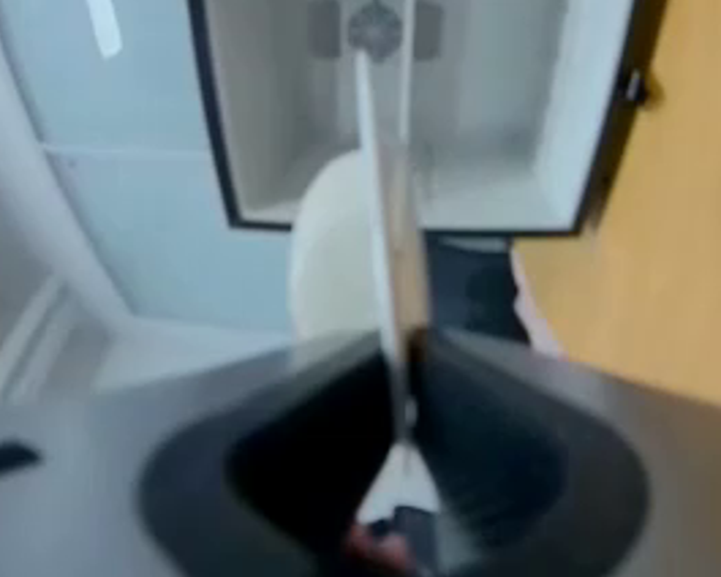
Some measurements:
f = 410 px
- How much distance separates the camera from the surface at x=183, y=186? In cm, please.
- 137.8 cm
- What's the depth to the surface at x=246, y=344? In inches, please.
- 83.6 in
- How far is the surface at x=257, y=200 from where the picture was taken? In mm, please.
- 496 mm
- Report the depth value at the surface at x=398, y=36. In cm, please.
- 47.4 cm
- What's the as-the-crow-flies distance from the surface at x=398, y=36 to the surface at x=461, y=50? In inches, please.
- 3.7 in
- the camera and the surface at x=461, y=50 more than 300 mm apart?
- yes
